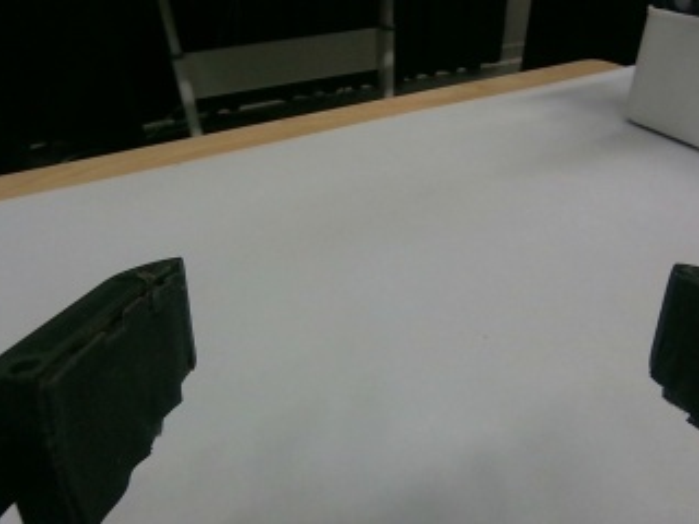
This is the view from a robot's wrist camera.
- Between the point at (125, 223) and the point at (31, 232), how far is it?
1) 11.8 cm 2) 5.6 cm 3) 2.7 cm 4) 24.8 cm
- 2) 5.6 cm
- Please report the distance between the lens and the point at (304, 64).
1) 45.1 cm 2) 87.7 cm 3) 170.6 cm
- 3) 170.6 cm
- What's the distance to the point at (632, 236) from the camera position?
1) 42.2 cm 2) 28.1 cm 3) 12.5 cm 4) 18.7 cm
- 2) 28.1 cm
